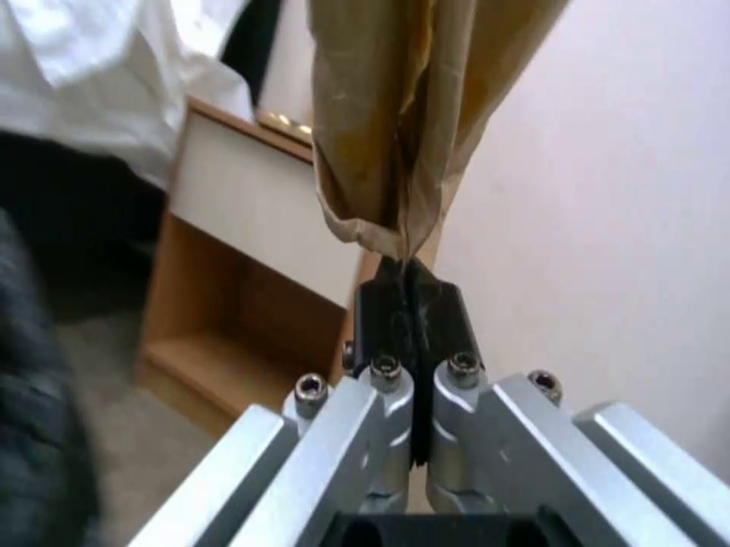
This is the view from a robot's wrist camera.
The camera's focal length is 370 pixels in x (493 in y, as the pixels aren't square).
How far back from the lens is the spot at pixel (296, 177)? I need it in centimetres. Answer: Roughly 60.7 centimetres from the viewpoint.
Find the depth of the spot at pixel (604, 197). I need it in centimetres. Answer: It's 85.1 centimetres away.
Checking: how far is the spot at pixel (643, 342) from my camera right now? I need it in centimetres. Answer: Approximately 83.8 centimetres.
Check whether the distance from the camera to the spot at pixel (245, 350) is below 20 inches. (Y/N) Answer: N
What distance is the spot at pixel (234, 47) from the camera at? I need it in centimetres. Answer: 96.9 centimetres.
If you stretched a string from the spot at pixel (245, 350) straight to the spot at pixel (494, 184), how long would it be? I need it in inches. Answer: Straight line: 26.3 inches.
